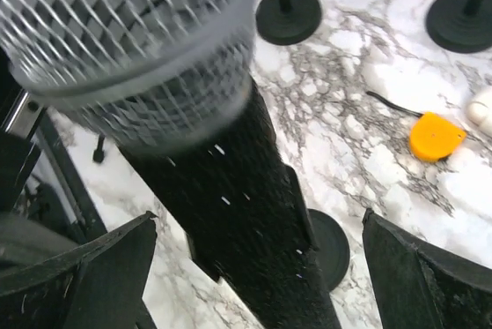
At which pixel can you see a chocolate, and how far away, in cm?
not in view
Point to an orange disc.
(436, 134)
